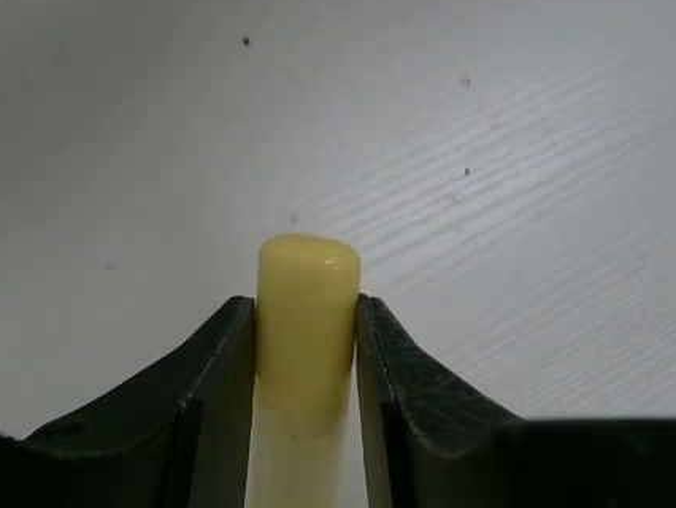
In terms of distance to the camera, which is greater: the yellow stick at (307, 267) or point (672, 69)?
Point (672, 69), it's more distant.

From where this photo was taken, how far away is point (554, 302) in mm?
Its depth is about 228 mm.

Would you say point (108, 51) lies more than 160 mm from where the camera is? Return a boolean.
True

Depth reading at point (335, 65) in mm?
Roughly 247 mm.

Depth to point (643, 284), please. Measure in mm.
Depth: 226 mm.

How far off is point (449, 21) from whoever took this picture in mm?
245 mm, roughly.

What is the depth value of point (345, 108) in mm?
The camera is 244 mm from point (345, 108).

